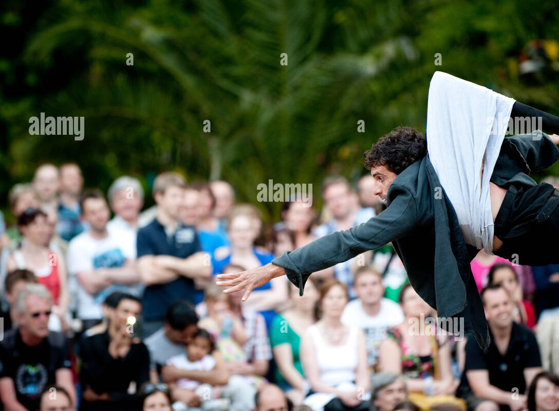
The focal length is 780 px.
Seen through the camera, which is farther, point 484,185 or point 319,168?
point 319,168

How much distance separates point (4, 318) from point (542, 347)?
4.65 m

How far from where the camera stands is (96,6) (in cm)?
1145

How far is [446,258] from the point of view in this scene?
403 centimetres

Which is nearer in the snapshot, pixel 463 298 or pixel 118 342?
pixel 463 298

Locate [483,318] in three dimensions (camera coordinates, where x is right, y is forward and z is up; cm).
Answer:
(113, 431, -63)

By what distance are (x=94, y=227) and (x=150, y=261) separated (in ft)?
2.52

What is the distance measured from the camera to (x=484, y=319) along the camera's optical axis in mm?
4300

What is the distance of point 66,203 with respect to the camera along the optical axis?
8235 mm

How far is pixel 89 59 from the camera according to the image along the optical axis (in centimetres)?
1333

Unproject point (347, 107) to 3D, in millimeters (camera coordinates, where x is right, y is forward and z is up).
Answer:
(941, 10869, 1366)

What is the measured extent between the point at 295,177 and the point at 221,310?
13.9 feet

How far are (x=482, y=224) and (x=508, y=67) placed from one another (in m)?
8.58

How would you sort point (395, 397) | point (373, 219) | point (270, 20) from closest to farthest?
1. point (373, 219)
2. point (395, 397)
3. point (270, 20)

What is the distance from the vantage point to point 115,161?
506 inches

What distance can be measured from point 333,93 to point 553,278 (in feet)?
14.1

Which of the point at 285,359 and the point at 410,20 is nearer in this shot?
the point at 285,359

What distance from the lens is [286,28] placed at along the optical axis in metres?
11.2

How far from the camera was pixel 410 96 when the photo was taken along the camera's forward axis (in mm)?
11021

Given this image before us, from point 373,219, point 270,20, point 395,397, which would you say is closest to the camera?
point 373,219

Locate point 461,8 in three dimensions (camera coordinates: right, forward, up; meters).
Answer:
(2.67, 11.45, 2.88)

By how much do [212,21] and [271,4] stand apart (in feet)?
3.35

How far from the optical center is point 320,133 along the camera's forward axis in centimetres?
1082
